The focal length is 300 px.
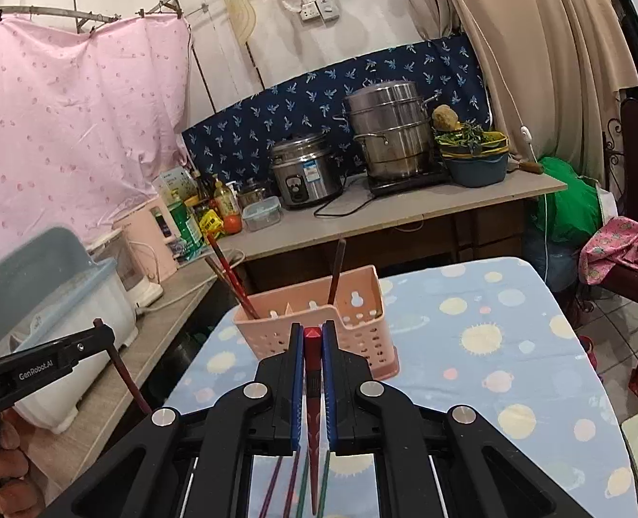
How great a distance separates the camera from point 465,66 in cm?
94.7

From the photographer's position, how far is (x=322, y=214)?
1015 mm

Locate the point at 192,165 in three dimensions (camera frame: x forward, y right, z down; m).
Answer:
(1.400, -0.661, -0.489)

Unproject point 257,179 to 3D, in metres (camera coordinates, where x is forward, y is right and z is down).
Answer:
(1.438, -0.310, -0.400)

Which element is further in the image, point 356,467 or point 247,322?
point 247,322

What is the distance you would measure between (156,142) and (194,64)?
1.681ft

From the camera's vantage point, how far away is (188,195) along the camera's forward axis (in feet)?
4.298

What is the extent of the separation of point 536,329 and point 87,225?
114.9cm

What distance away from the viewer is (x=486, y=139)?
0.733 metres

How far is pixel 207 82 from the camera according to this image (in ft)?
4.135

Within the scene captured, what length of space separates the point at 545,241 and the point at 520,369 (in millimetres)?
804

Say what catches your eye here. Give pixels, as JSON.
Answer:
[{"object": "red chopstick", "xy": [313, 397]}]

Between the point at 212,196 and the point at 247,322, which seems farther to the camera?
the point at 212,196

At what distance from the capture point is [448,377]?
0.341 meters

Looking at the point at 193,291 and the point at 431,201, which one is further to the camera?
the point at 431,201

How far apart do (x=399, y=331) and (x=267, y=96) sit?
1.178 m

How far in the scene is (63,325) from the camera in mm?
373

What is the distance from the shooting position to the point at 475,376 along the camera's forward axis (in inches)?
12.69
